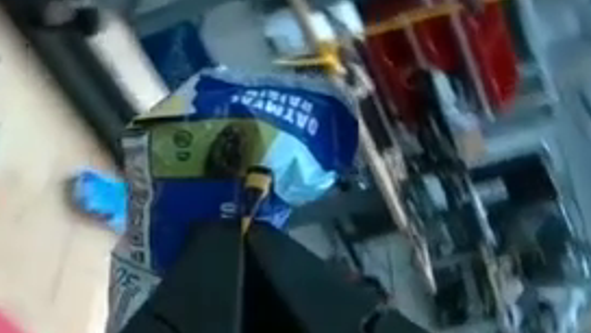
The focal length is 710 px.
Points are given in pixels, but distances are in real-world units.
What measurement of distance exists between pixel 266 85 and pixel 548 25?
547.6 centimetres

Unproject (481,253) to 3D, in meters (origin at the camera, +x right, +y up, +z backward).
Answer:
(1.478, -0.701, -6.168)

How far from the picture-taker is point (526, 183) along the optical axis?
14.087ft

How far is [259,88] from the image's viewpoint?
4.36 inches

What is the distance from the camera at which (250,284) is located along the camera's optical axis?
89 millimetres

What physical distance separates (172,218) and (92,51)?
582 mm

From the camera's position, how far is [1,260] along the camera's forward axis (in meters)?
0.472

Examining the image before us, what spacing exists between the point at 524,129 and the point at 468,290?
1555 mm

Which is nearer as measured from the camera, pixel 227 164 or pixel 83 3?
pixel 227 164

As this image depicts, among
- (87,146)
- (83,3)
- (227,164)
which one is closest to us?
(227,164)

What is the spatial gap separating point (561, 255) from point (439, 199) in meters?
2.279

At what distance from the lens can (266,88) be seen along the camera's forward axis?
0.364ft

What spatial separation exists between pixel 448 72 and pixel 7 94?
15.432ft

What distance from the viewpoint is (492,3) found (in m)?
4.847

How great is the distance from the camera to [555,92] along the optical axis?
17.993 feet

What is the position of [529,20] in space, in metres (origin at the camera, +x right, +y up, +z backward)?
(1.581, 1.018, -5.161)

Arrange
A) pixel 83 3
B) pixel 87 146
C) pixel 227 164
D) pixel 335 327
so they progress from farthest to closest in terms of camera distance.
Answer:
pixel 87 146 > pixel 83 3 > pixel 227 164 > pixel 335 327

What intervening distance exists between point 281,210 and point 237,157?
0.010 meters

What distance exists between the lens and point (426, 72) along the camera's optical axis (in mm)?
4892

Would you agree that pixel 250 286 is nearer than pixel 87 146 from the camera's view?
Yes

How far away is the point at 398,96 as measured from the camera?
5.067 metres

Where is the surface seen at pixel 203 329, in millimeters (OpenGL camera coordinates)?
(-9, -16, -69)
